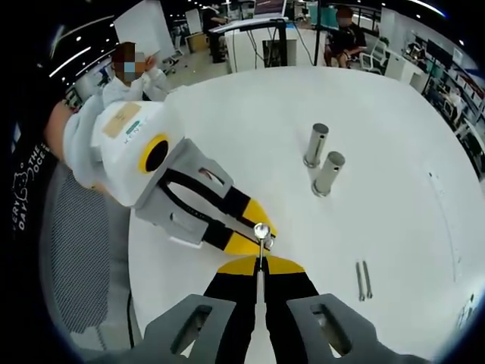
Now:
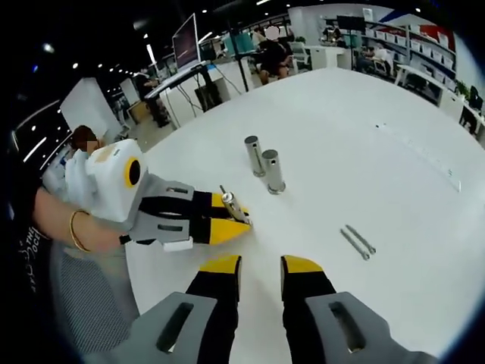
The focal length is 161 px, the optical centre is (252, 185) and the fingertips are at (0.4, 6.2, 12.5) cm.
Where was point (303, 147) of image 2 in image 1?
[360, 156]
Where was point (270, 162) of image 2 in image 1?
[333, 167]
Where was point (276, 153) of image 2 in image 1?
[344, 160]
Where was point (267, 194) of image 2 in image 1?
[309, 191]
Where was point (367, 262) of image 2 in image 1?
[360, 303]
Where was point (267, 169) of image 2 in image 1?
[324, 168]
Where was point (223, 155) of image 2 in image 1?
[278, 124]
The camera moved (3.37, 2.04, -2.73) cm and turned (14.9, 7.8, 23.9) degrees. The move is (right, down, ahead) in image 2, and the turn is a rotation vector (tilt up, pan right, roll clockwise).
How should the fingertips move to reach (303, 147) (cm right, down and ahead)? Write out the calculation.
In image 1: (360, 156)
Lens distortion: too large to triangulate
Estimated depth ≈ 27.9 cm
Right of the camera ≈ 9.3 cm
Down from the camera ≈ -6.9 cm
Offset = (right, down, depth) - fingertips = (9.3, -6.9, 27.9) - (0.4, 6.2, 12.5) = (8.9, -13.1, 15.4) cm
Between the fingers? no
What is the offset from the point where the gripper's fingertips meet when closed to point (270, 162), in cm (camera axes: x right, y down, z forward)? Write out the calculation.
In image 1: (333, 167)
Lens distortion: too large to triangulate
Estimated depth ≈ 18.5 cm
Right of the camera = (x - centre x) × depth / focal length = (270 - 252) × 18.5 / 161 = 2.1 cm
Down from the camera = (y - centre y) × depth / focal length = (162 - 185) × 18.5 / 161 = -2.6 cm
Offset = (right, down, depth) - fingertips = (2.1, -2.6, 18.5) - (0.4, 6.2, 12.5) = (1.7, -8.8, 6.0) cm
Between the fingers? no
